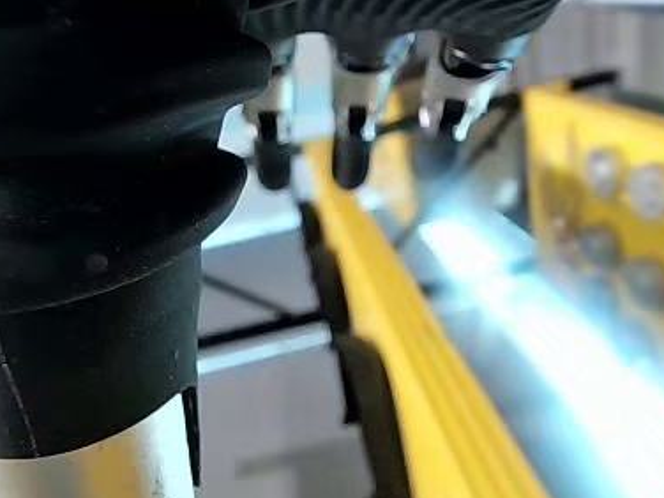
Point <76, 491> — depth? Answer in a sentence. Along the camera's viewing axis, point <76, 491> is 0.070 metres out.
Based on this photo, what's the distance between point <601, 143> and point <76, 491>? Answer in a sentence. distance from point <601, 143> to point <76, 491> is roughly 0.943 metres
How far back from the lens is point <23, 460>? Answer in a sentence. The estimated depth of point <23, 460> from the camera is 0.065 metres.
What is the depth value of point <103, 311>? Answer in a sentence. The estimated depth of point <103, 311> from the camera is 0.063 metres.
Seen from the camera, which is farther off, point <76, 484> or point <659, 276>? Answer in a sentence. Comparing point <659, 276> and point <76, 484>, the more distant object is point <659, 276>.
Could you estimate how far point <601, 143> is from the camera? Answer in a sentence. The scene depth at point <601, 143> is 0.876 metres.
